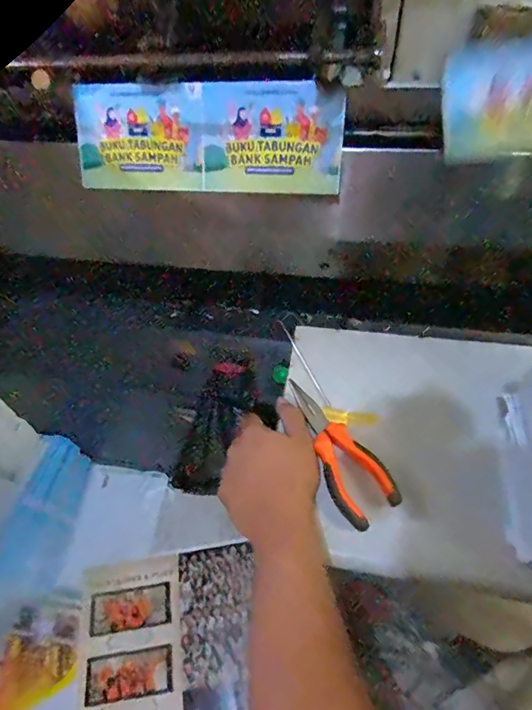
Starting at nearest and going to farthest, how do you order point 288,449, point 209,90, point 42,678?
point 288,449 < point 209,90 < point 42,678

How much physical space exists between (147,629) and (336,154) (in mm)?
989

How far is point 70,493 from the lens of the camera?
1036 mm

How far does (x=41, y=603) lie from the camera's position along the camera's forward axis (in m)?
0.985

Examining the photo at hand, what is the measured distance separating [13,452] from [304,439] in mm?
807

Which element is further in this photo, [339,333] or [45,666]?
[45,666]

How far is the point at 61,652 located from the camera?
0.936m

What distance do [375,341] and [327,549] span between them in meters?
0.222

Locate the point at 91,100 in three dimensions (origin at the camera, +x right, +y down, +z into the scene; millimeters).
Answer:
(-201, -294, 508)

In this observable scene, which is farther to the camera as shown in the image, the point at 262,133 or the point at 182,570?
the point at 182,570

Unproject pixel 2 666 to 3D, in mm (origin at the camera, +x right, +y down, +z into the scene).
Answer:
(-556, 657, 929)

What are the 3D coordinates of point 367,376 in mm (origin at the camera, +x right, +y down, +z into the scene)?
(111, 23, 477)

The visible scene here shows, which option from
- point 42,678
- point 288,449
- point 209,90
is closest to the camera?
point 288,449

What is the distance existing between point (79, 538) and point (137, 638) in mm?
258

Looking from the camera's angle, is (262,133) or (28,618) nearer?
(262,133)

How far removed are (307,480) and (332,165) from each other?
1.091ft

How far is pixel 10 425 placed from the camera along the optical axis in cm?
95.6

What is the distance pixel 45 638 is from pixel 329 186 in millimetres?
1074

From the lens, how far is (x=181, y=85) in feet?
1.571

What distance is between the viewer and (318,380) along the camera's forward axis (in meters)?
0.480

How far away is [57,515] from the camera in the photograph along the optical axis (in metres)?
1.017

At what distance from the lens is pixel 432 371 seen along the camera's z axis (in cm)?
46.6

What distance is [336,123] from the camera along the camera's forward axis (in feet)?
1.514
